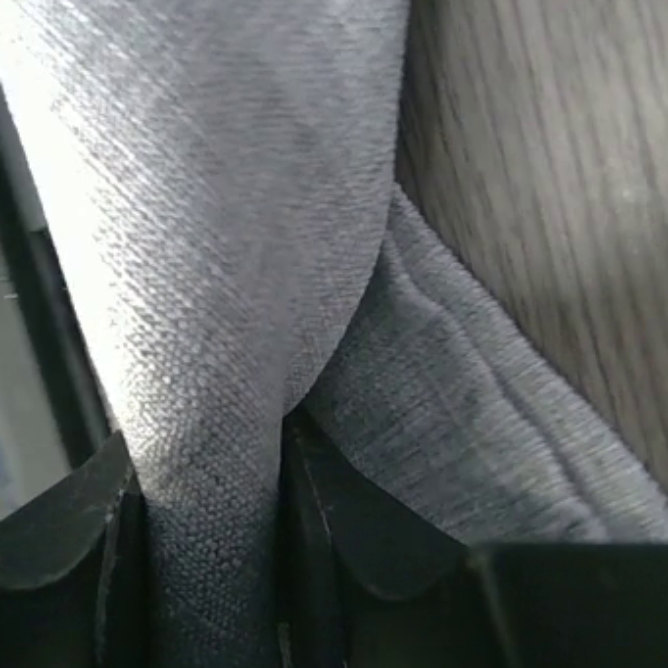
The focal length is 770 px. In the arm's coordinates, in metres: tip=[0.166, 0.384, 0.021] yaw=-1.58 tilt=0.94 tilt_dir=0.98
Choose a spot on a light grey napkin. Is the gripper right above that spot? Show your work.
Light grey napkin: at (192, 24)
Where the gripper would land: (265, 408)
Offset right in the image: about 0.021 m, after correcting for the viewing angle (in raw pixels, the point is left of the landing spot)
Offset up in the image: about 0.073 m
Image right, in the arm's axes = (cos(yaw), sin(yaw)) = (cos(-1.58), sin(-1.58)) = (-0.009, -1.000)
Image up, in the arm's axes = (-sin(yaw), cos(yaw)) = (1.000, -0.009)
Move = offset right * image right + offset up * image up = 0.021 * (-0.009, -1.000) + 0.073 * (1.000, -0.009) = (0.073, -0.022) m
New position = tip + move = (0.166, 0.384) + (0.073, -0.022) = (0.239, 0.362) m
Distance to move = sqrt(0.073^2 + (-0.022)^2) = 0.076 m
Lined up (within 0.02 m)? 0.076 >= 0.02, so no
